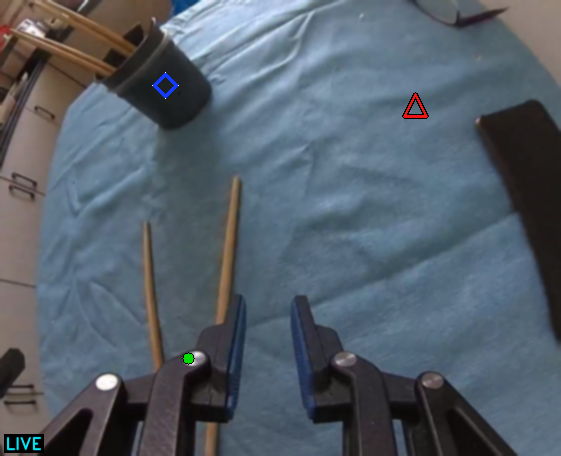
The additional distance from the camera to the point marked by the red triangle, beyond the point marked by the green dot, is 0.111m.
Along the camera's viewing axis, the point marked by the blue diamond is 0.227m out.
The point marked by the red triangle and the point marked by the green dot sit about 0.215m from each other.
